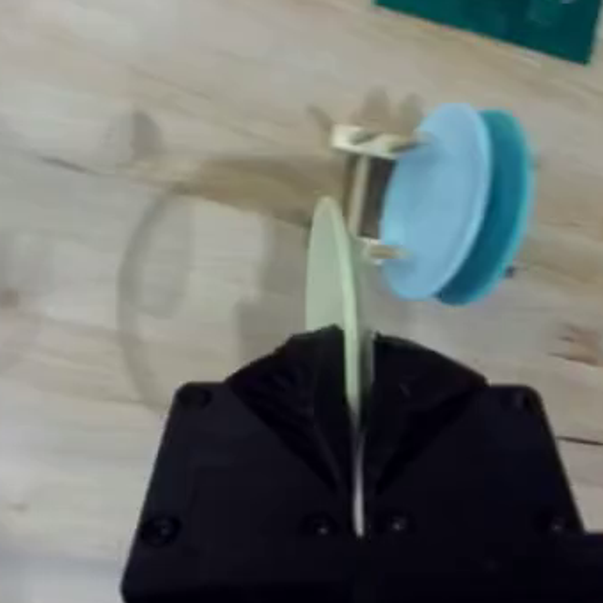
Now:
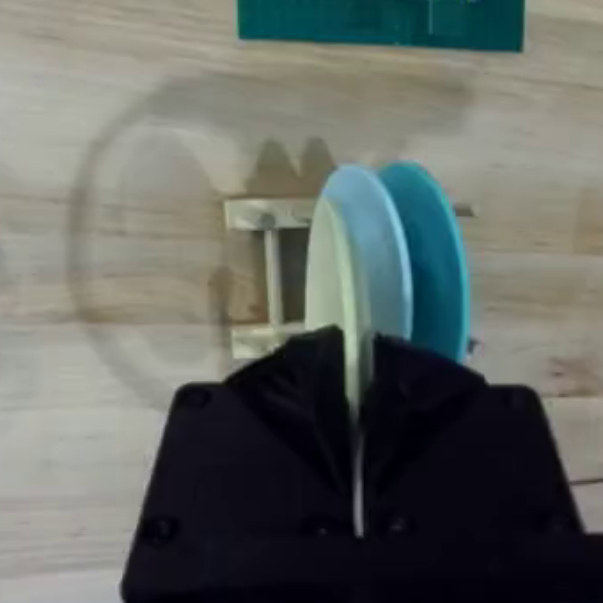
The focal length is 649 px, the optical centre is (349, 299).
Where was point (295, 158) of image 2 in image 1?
[394, 106]
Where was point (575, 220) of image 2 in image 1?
out of view
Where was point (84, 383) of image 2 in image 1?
[190, 247]
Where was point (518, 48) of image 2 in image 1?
[585, 62]
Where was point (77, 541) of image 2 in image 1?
[152, 379]
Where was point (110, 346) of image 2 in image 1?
[217, 222]
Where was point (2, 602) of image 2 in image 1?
[80, 415]
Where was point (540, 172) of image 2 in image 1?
[584, 165]
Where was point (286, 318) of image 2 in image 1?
[361, 231]
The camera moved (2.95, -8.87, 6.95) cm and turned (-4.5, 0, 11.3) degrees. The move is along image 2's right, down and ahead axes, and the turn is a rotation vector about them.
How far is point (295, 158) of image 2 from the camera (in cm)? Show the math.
In image 1: (394, 106)
Lens distortion: small
With the camera's turn undone = (394, 106) rotated by (4.5, 0, -11.3) degrees = (350, 44)
Shift in y = 44 − 158 = -114 px
Pixels from centre = 44 − 299 = -255 px
Depth = (focal length × move down − pixels from centre × move ahead) ÷ shift = (649 × (-8.87) − (-255) × 6.95) ÷ (-114) = (-5756.63 − (-1772.25)) ÷ (-114) = -3984.38 ÷ (-114) = 35.0 cm
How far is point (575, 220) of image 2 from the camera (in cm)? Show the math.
In image 1: out of view, so can't triangulate
Depth ≈ 39.7 cm
